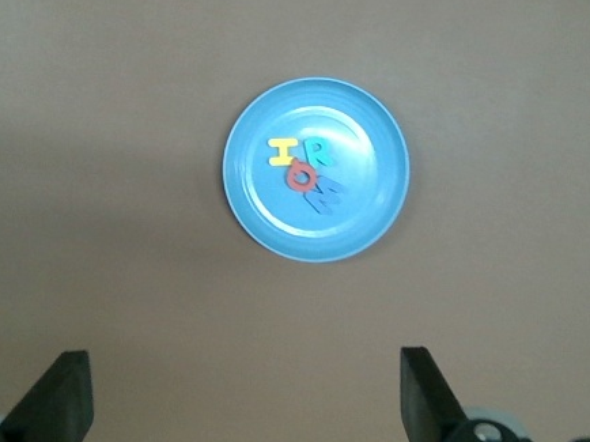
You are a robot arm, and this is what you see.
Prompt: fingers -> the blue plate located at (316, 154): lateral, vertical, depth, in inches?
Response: Right by 2.0 inches / up by 0.9 inches / forward by 16.3 inches

